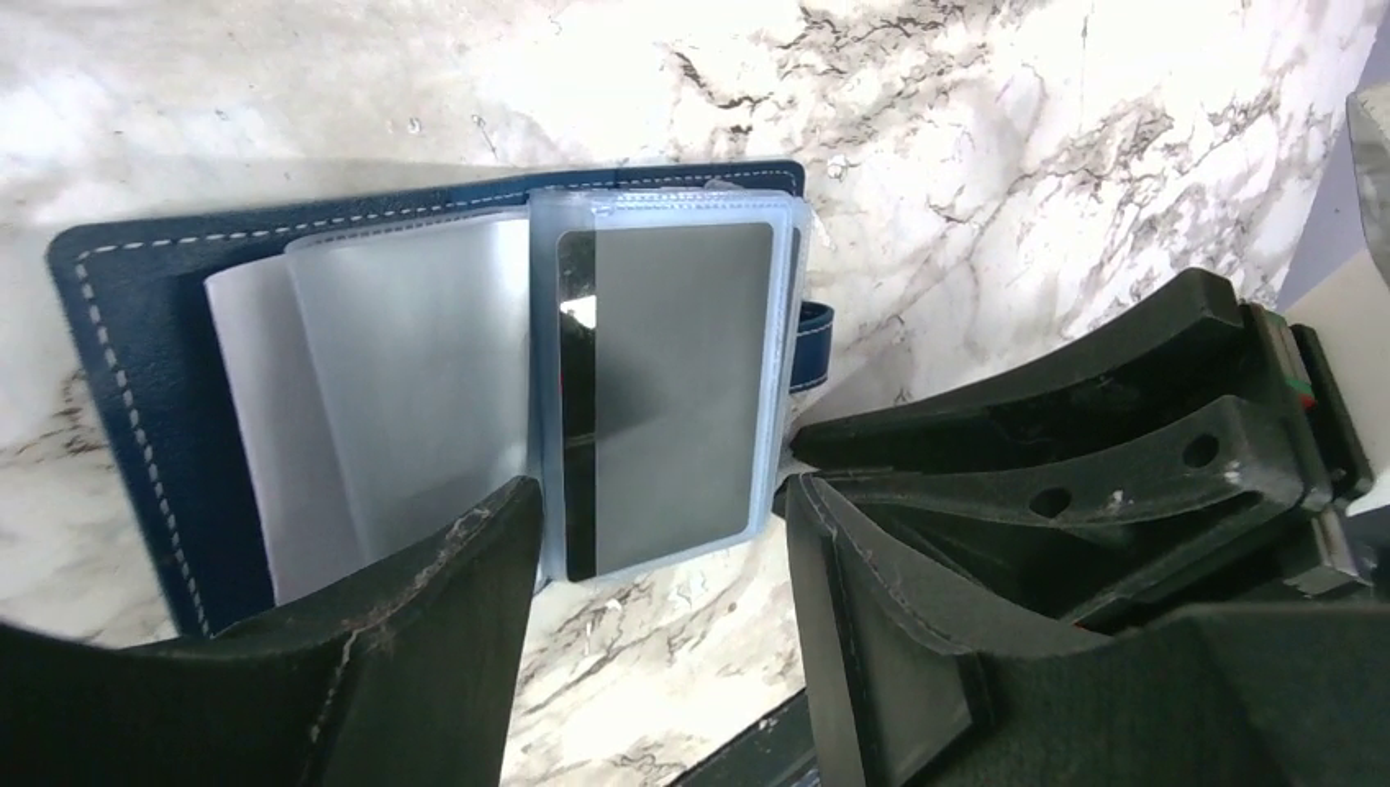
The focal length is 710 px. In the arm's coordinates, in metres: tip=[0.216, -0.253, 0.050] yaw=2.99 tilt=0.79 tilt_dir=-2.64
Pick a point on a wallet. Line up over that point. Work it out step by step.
Wallet: pixel (131, 269)
Spot straight below the gripper: (609, 451)
Gap right in the image ≈ -0.077 m
Gap up in the image ≈ 0.051 m
Image right, in the arm's axes = (cos(yaw), sin(yaw)) = (cos(2.99), sin(2.99)) = (-0.989, 0.151)
Image up, in the arm's axes = (-sin(yaw), cos(yaw)) = (-0.151, -0.989)
Move = gap right · image right + gap up · image up = -0.077 · (-0.989, 0.151) + 0.051 · (-0.151, -0.989) = (0.068, -0.062) m
New position = tip + move = (0.216, -0.253) + (0.068, -0.062) = (0.284, -0.315) m
Length of the move = √(0.068² + (-0.062)²) = 0.092 m
Lined up to begin with (within 0.02 m)? 0.092 ≥ 0.02, so no
